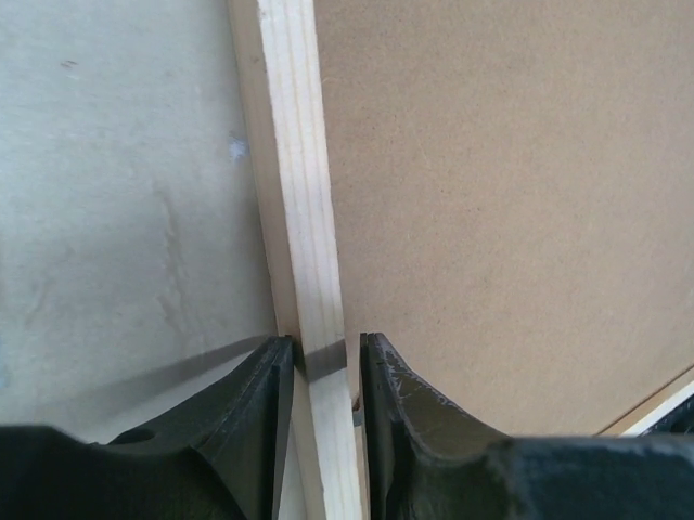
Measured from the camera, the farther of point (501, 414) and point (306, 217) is point (501, 414).
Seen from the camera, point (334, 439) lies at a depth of 6 inches.
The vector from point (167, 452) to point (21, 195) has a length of 3 inches.
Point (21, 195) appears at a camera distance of 4 inches.
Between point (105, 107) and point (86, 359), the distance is 3 inches.
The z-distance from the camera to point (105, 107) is 4 inches.
